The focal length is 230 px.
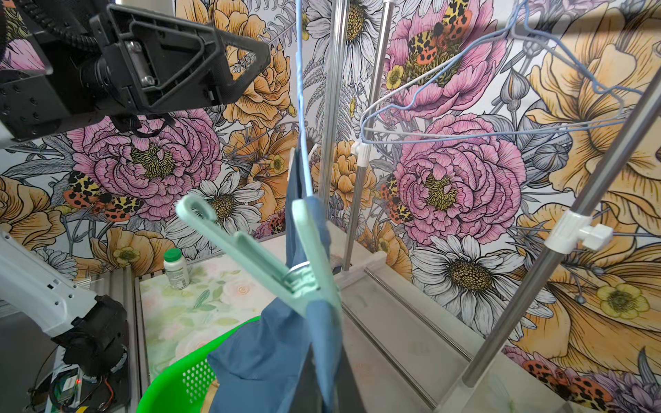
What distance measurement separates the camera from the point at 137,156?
59.9 cm

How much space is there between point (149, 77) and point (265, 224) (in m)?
0.780

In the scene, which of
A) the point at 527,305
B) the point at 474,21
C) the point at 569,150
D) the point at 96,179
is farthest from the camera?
the point at 96,179

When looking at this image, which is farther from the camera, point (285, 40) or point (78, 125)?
point (285, 40)

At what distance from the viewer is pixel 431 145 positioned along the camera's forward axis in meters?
0.638

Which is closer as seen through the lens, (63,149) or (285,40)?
(63,149)

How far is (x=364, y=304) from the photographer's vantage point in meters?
0.670

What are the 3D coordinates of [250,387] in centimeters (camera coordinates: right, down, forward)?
(-10.8, 23.4, 33.8)

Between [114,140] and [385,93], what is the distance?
2.429 feet

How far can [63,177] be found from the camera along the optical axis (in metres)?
0.533

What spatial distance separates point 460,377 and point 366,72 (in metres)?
0.807

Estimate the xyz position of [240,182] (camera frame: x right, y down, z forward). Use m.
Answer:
(-0.290, -0.107, 0.799)

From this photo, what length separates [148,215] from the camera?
67.1cm

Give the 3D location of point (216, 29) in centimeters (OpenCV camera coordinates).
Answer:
(-7.7, -12.4, 16.4)

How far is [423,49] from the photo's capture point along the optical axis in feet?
1.989

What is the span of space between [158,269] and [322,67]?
0.831 metres

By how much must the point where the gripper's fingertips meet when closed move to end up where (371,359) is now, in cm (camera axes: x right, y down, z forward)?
(11.0, 26.1, 44.2)

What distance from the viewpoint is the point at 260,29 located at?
0.631 m

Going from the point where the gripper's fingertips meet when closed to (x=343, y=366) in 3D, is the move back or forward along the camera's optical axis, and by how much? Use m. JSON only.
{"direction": "back", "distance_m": 0.020}

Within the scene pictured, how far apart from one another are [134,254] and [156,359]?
1.115 ft

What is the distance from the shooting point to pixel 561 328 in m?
0.497

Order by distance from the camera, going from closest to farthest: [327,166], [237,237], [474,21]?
[237,237], [474,21], [327,166]

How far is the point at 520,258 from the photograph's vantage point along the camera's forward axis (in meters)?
0.530

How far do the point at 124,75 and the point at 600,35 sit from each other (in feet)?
2.193

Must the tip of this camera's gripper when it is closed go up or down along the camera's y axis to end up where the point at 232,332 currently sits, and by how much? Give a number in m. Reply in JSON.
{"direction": "down", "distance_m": 0.160}

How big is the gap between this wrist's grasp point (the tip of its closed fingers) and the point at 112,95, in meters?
0.295
